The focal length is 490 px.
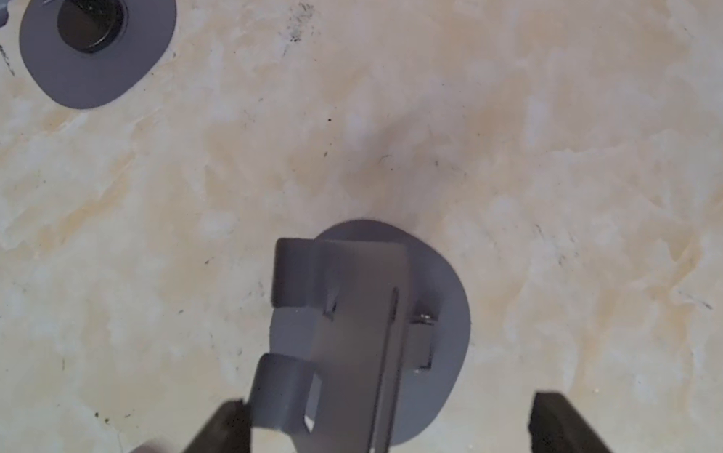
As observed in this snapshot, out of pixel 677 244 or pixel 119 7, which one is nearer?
pixel 677 244

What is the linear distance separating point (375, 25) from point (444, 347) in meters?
0.14

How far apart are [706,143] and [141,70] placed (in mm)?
271

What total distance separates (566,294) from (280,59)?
16.8 cm

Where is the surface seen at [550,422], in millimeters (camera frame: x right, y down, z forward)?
(33, 31, 88)

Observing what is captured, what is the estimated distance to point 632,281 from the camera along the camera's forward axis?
20.2 cm

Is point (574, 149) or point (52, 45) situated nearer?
point (574, 149)

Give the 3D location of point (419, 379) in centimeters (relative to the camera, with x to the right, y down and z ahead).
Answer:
(2.6, 5.9, 21.4)

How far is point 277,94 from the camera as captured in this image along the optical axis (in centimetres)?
23.8

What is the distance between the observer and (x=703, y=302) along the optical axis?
19.7 centimetres

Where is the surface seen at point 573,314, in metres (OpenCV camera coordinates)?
(0.090, 0.033, 0.205)

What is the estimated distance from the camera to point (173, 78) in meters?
0.25

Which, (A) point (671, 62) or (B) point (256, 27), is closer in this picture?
(A) point (671, 62)

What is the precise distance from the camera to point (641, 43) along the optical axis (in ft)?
0.69

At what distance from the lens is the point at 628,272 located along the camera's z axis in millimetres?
203

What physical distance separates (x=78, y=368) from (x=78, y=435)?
2.7cm

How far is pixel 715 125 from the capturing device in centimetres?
20.2

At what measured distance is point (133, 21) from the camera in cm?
25.4

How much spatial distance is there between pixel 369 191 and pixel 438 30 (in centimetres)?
8.1

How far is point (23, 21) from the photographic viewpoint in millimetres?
265

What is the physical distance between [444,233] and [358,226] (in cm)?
3.9
